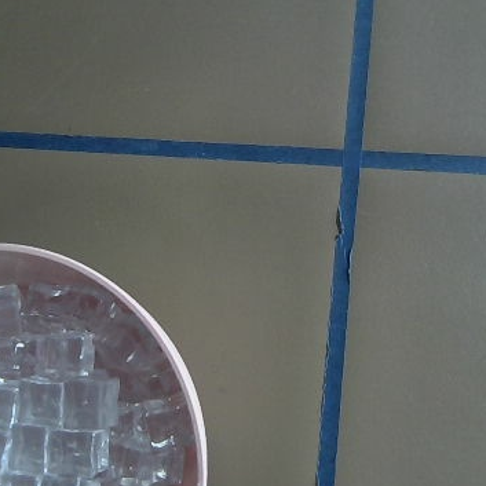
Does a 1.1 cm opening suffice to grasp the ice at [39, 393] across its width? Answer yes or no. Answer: No
